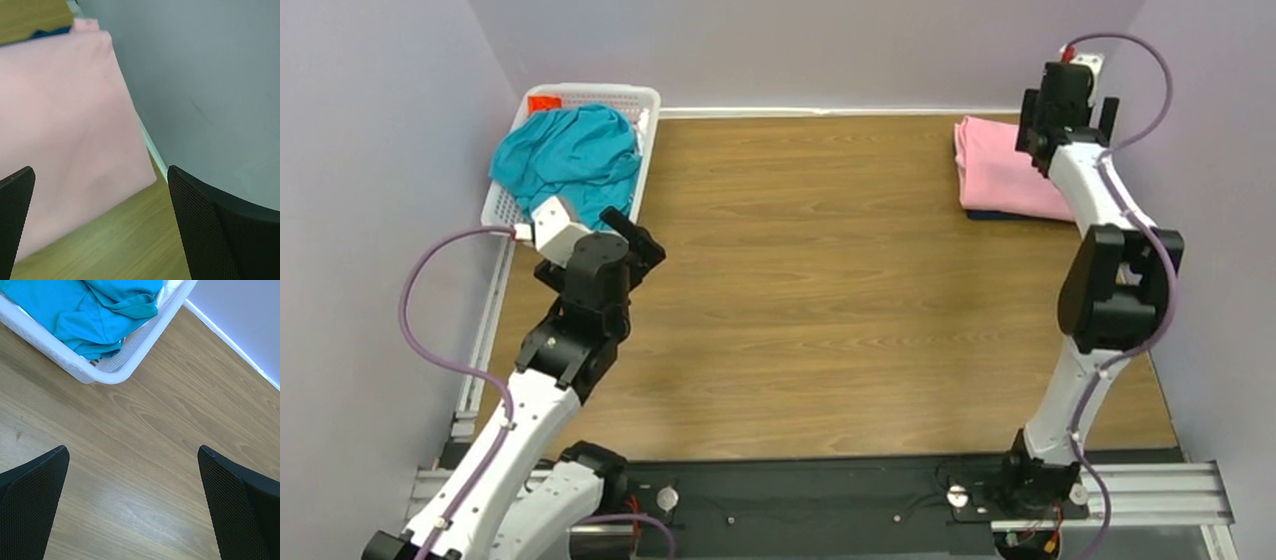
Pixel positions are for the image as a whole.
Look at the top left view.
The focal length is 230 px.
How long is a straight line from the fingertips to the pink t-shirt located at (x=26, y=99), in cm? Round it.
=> 15 cm.
